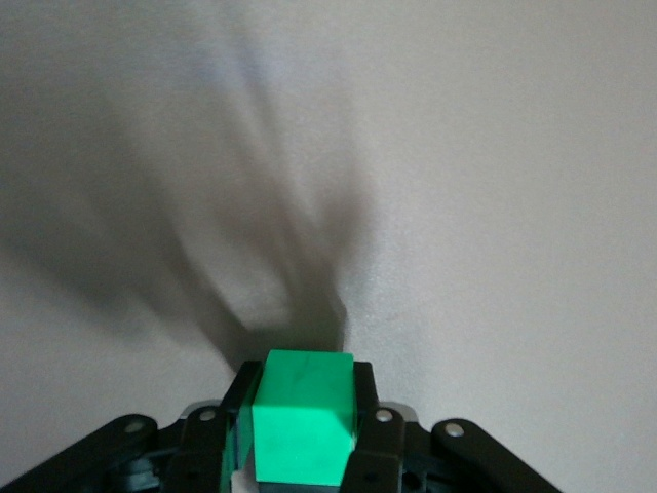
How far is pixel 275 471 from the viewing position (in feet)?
0.453

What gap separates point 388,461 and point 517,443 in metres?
0.165

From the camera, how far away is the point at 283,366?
0.490 feet

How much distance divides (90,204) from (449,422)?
13.6 cm

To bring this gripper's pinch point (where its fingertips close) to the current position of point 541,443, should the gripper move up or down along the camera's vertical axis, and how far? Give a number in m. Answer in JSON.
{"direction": "down", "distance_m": 0.045}

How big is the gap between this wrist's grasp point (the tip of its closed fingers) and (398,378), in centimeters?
4.9

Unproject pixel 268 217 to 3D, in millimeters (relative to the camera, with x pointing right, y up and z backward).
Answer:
(-24, 13, -149)

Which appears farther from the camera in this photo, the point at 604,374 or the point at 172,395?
the point at 604,374

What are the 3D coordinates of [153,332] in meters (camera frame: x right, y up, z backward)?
(-0.072, -0.033, -0.160)

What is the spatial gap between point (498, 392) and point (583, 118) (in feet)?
0.436

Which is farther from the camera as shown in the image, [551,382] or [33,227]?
[551,382]

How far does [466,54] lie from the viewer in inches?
5.39

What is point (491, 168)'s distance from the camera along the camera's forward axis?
0.155 meters

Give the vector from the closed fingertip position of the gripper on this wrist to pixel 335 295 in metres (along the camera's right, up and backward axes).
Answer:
(0.012, 0.044, -0.002)

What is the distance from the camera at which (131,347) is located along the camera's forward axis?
6.33 inches

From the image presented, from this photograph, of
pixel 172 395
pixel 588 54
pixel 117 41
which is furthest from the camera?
pixel 172 395

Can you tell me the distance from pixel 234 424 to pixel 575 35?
0.575 feet

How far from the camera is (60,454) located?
97 mm

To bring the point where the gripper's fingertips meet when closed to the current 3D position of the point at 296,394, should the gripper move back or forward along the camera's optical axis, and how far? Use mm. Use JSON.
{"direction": "back", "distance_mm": 28}

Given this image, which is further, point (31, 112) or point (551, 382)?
point (551, 382)

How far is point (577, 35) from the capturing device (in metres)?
0.140

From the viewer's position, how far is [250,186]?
5.65 inches

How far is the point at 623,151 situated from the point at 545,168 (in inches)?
1.32

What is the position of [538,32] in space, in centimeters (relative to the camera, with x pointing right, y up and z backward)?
(7.2, 7.6, -13.8)

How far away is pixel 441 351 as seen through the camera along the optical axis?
0.610ft

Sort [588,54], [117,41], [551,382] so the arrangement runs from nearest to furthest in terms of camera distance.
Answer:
[117,41] → [588,54] → [551,382]

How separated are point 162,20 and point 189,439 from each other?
0.397ft
